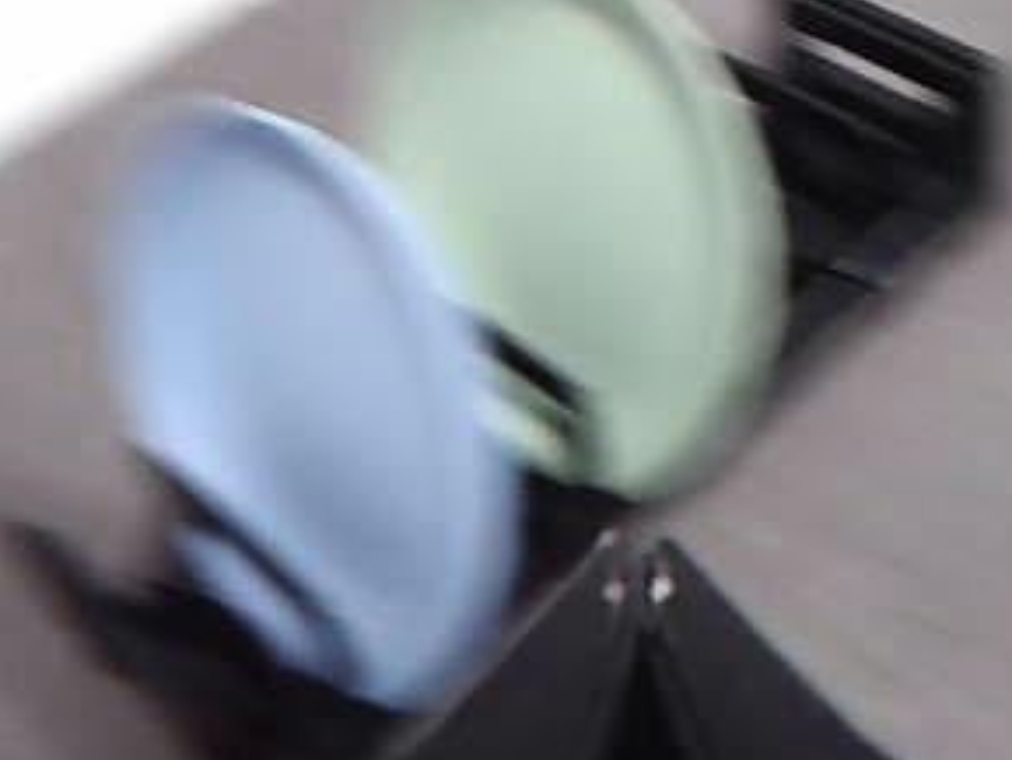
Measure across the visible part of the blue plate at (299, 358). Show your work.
Real span ≈ 21.2 cm
Edges: (198, 102), (423, 703)
Span in pixels = √((423 - 198)² + (703 - 102)²) = 642 px
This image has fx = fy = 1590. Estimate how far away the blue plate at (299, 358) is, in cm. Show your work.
Distance from the camera = focal length · real span / span in pixels = 1590 · 21.2 / 642 = 52.5 cm
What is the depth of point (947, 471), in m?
0.60
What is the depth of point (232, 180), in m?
0.54
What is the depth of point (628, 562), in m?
0.13
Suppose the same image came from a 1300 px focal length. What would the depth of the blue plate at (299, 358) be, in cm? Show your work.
Distance from the camera = focal length · real span / span in pixels = 1300 · 21.2 / 642 = 42.9 cm
